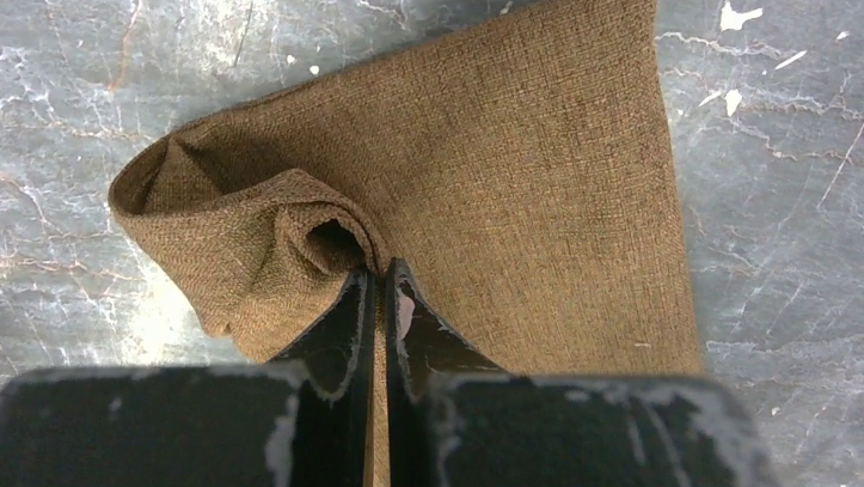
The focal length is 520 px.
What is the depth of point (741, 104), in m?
0.154
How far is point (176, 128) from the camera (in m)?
0.162
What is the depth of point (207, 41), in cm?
14.7
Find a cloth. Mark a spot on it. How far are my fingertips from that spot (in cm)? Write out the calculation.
Where the fingertips would meet: pixel (381, 272), depth ≈ 14.9 cm
Cloth: pixel (470, 157), depth ≈ 15.5 cm
Forward = object depth − fingertip depth = 15.5 − 14.9 = 0.6 cm
Right of the fingertips ≈ 2.7 cm
Down from the fingertips ≈ -3.4 cm
Straight-line distance = √(forward² + right² + down²) = √(0.6² + 2.7² + (-3.4)²) = 4.4 cm
